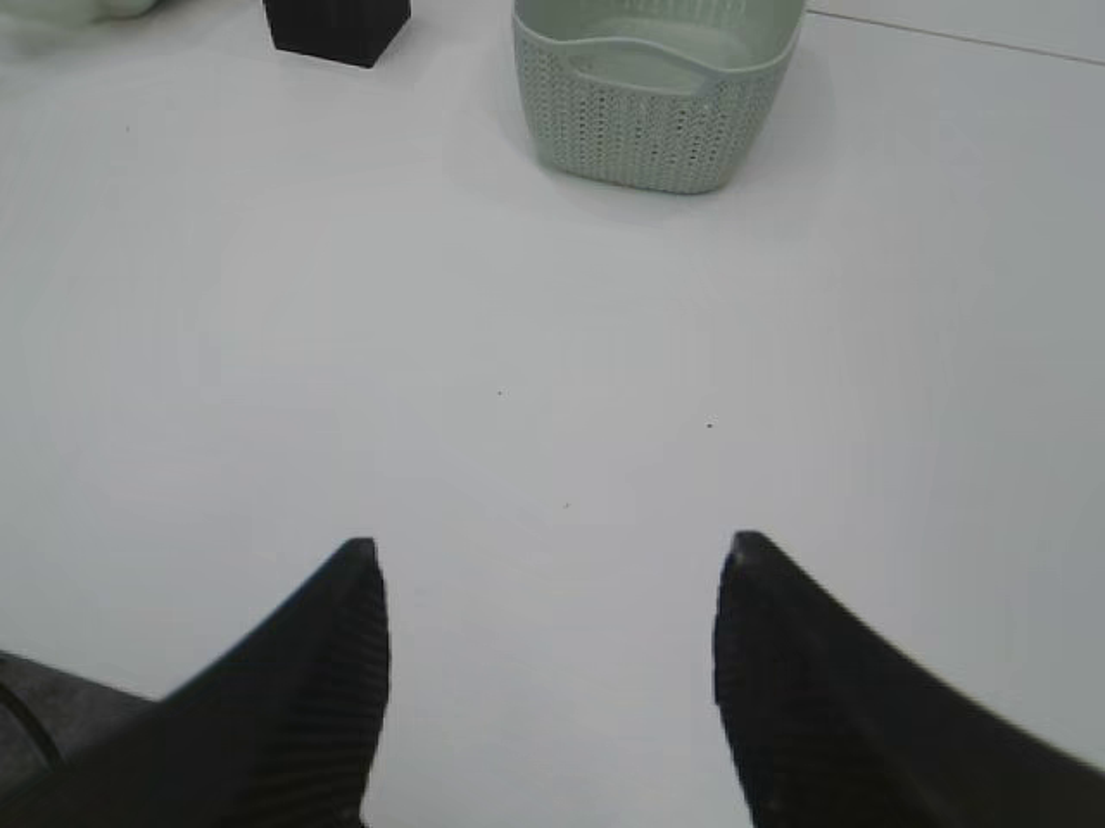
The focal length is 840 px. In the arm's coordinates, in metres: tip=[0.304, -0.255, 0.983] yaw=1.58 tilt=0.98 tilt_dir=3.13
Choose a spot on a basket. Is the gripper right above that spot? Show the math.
Basket: at (656, 95)
Where the gripper would land: (512, 771)
Error right in the picture ≈ 0.068 m
Error up in the picture ≈ 0.307 m
Picture right, in the arm's axes = (cos(yaw), sin(yaw)) = (cos(1.58), sin(1.58)) = (-0.009, 1.000)
Picture up, in the arm's axes = (-sin(yaw), cos(yaw)) = (-1.000, -0.009)
Move = error right × picture right + error up × picture up = 0.068 × (-0.009, 1.000) + 0.307 × (-1.000, -0.009) = (-0.308, 0.065) m
New position = tip + move = (0.304, -0.255) + (-0.308, 0.065) = (-0.004, -0.190) m
Distance to move = √((-0.308)² + 0.065²) = 0.315 m
Lined up (within 0.02 m)? 0.315 ≥ 0.02, so no
